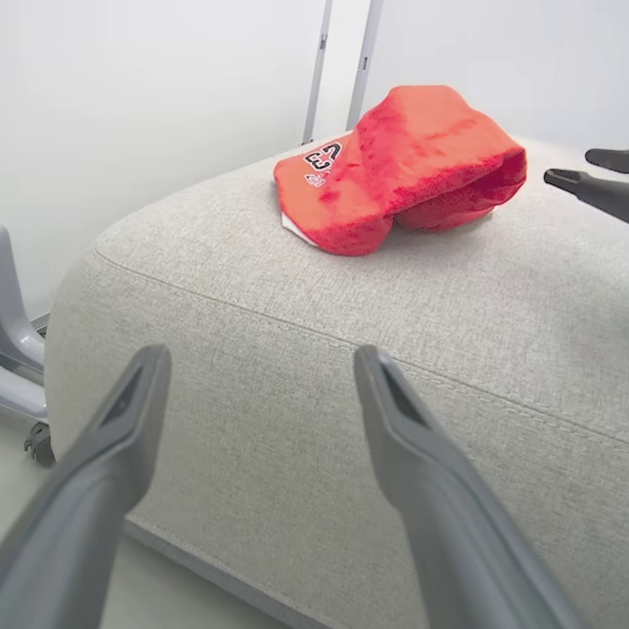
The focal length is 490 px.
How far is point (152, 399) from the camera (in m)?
0.094
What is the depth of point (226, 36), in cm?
92.6
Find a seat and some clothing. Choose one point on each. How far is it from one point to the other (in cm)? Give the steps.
Seat: at (535, 381), depth ≈ 26.4 cm
Clothing: at (415, 150), depth ≈ 31.5 cm
Gap in the image plane ≈ 15.2 cm
Depth gap = 31.5 - 26.4 = 5.1 cm
Distance = sqrt(gap in the image plane^2 + depth gap^2) = sqrt(15.2^2 + 5.1^2) = 16.0 cm
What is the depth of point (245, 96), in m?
1.070
